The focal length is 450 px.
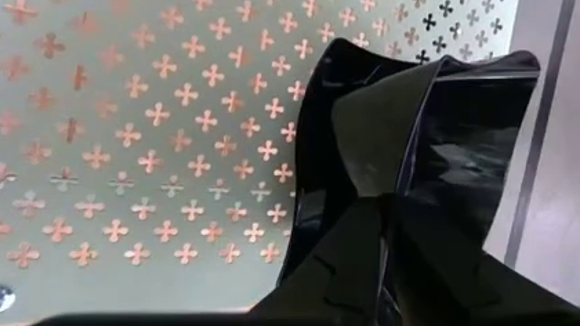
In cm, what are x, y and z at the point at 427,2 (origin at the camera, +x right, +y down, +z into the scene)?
(5.9, -6.9, 18.2)

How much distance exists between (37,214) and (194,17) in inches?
3.05

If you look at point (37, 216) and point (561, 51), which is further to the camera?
point (561, 51)

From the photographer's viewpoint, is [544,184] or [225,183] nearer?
[225,183]

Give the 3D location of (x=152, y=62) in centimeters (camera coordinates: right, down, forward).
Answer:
(-4.3, -3.2, 14.7)

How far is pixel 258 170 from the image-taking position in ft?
0.555

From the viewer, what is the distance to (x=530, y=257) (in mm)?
1784

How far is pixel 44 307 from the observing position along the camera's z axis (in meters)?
0.152

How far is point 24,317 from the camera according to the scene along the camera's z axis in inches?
5.93

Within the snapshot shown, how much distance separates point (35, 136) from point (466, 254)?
0.126 metres

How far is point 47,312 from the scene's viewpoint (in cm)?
15.3

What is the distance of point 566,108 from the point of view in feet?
5.475

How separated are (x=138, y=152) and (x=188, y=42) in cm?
4.0

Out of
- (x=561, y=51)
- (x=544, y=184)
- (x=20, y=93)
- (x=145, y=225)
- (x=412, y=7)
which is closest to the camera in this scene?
(x=20, y=93)

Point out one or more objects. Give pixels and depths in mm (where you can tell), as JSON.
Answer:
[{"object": "black plate", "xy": [428, 151]}, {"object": "perforated shelf", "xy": [173, 68], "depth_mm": 150}]

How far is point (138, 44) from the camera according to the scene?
14.4cm

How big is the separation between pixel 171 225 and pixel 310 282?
105 mm

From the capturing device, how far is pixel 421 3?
0.595 feet
